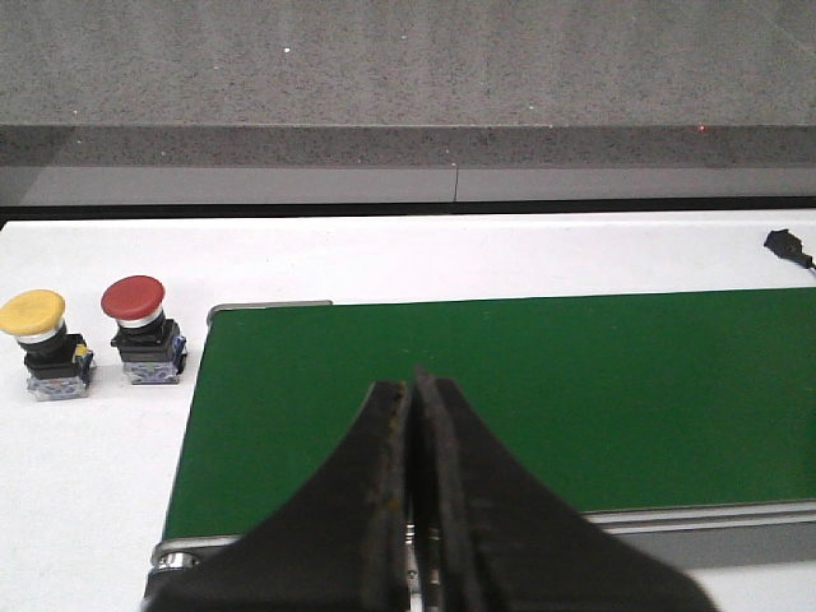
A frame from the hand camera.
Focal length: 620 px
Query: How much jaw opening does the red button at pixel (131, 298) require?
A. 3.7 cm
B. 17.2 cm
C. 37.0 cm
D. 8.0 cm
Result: A
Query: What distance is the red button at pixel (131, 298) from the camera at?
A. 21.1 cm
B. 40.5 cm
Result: B
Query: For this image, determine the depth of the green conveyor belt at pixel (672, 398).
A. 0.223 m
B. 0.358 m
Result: B
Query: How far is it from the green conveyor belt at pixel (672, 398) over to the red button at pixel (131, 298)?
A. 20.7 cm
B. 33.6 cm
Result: B
